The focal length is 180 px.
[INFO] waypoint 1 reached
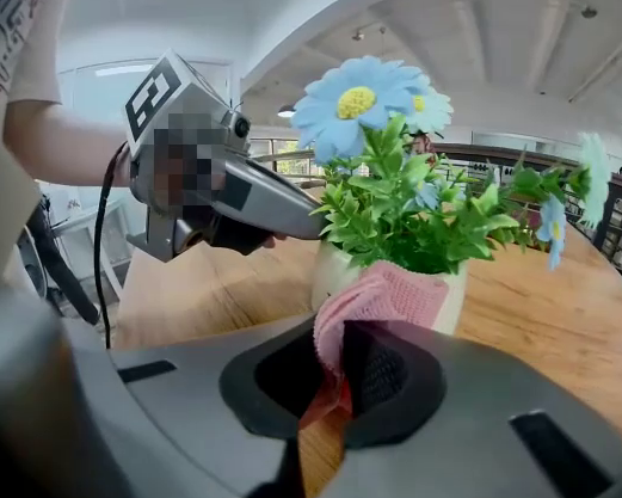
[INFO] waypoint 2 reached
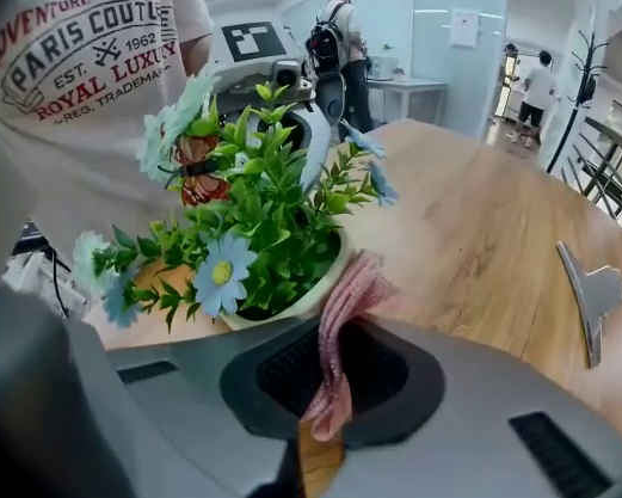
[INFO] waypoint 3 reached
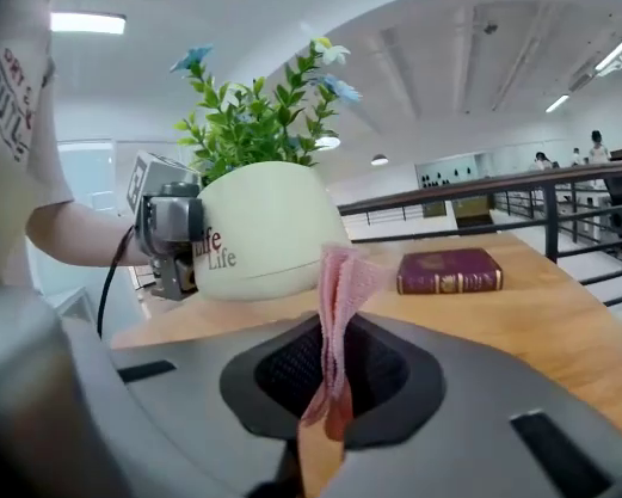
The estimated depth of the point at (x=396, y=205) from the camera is 0.842 m.
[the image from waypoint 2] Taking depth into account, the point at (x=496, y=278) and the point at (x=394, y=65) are 2.132 m apart.
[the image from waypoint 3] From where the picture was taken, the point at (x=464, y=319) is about 0.233 m away.
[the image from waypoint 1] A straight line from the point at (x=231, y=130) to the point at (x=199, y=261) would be 0.219 m long.
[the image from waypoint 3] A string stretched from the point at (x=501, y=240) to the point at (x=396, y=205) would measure 0.516 m.
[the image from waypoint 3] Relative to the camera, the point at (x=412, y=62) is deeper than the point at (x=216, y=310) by 1.508 m.
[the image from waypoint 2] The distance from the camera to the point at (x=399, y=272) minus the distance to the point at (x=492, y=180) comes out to -0.038 m.
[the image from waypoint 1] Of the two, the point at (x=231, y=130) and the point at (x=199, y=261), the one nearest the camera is the point at (x=231, y=130).
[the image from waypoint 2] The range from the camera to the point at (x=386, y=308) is 0.166 m.
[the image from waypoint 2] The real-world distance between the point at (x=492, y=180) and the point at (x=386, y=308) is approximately 0.323 m.
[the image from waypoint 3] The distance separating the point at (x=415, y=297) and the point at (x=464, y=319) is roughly 0.120 m.
